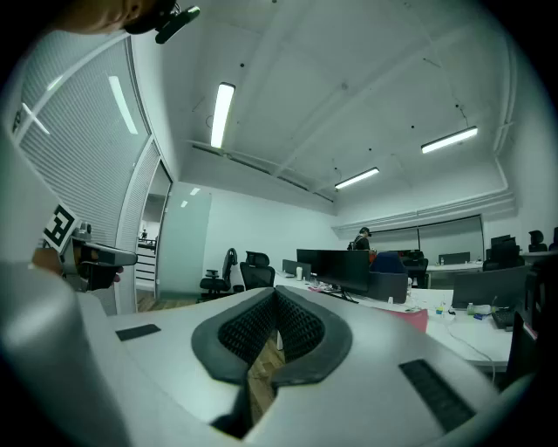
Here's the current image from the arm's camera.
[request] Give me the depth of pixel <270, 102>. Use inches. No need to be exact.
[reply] 71 inches
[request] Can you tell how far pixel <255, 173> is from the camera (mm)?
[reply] 3561 millimeters
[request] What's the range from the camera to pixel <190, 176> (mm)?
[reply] 2693 millimeters
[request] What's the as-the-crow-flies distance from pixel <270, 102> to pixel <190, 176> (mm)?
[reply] 2359 millimeters
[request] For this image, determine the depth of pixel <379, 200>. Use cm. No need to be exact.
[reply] 336 centimeters
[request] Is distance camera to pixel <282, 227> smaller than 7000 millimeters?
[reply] Yes
